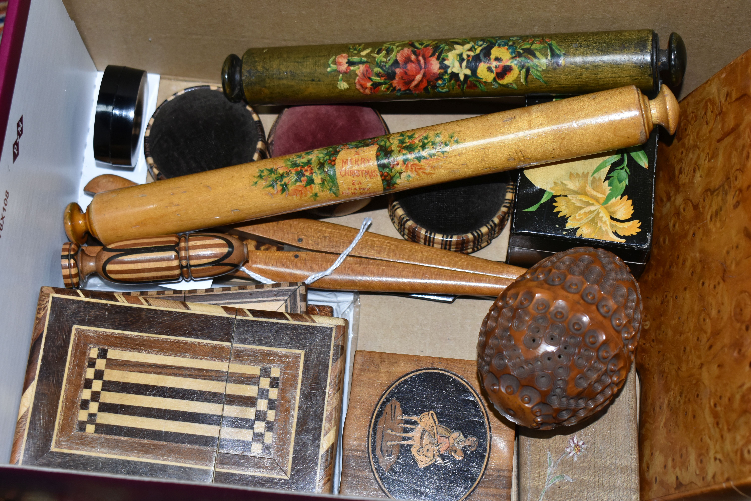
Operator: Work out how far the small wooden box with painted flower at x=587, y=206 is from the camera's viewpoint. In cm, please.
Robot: 35.7 cm
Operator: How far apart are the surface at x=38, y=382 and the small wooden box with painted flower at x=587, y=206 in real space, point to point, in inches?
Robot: 8.6 in
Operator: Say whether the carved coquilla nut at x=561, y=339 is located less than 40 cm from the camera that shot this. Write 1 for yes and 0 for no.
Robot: 1
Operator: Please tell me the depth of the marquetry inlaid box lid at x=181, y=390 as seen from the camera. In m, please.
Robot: 0.346 m
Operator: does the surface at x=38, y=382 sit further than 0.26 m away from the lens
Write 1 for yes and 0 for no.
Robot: 1
